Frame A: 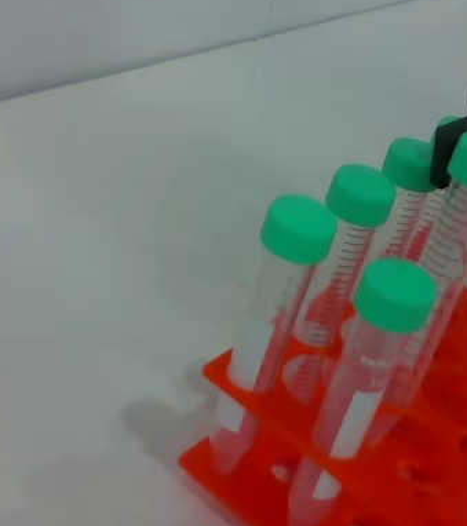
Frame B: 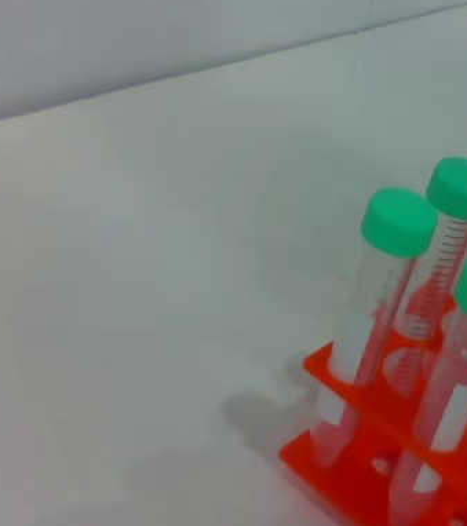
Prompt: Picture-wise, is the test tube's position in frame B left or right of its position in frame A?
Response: right

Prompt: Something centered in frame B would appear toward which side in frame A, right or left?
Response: left

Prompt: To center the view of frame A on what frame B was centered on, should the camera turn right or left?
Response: left

